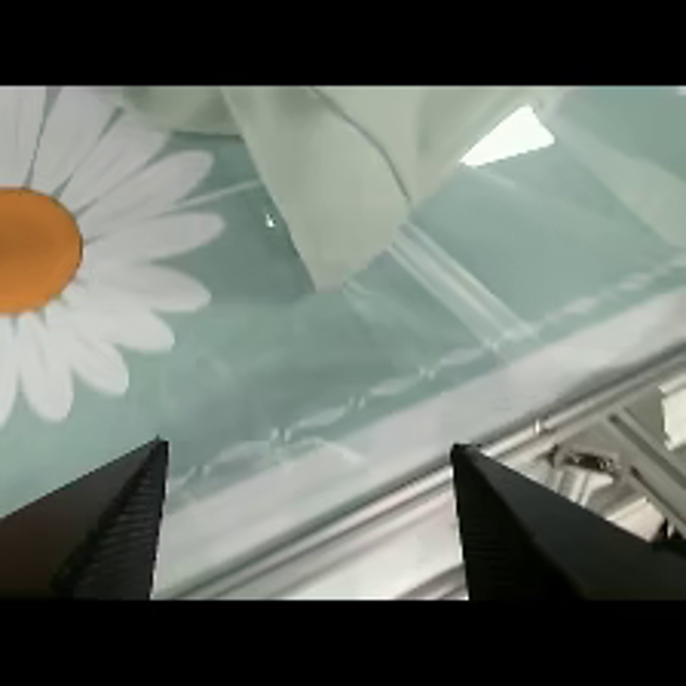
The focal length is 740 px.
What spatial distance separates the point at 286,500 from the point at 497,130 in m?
0.178

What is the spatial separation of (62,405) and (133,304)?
0.135 feet

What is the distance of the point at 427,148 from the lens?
0.243 m

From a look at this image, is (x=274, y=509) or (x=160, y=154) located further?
(x=274, y=509)

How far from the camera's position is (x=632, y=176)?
1.011 ft

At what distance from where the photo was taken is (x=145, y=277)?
0.219 meters

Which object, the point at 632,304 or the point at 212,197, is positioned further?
the point at 632,304

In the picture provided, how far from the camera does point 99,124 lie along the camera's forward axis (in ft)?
0.609

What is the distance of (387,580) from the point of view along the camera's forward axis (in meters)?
0.431

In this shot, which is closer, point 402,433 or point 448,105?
point 448,105

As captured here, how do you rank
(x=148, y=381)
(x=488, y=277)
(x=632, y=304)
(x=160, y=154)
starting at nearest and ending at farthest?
(x=160, y=154) → (x=148, y=381) → (x=488, y=277) → (x=632, y=304)

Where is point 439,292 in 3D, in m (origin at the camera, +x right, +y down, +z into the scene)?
(0.048, -0.025, 0.293)

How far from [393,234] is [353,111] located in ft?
0.172

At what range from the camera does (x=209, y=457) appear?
285 mm

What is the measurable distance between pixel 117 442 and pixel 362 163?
4.96 inches

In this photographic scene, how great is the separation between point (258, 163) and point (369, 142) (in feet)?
0.124

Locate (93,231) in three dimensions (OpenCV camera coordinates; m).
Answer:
(-0.062, -0.034, 0.201)

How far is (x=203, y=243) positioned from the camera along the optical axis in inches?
8.74

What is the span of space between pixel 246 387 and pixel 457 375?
11.0 cm

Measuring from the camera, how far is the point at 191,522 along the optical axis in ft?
0.999

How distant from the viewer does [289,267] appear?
0.246 meters

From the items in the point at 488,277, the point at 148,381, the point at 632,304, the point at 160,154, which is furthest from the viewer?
the point at 632,304

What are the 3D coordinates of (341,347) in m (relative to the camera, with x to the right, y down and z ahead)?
(0.008, -0.003, 0.283)
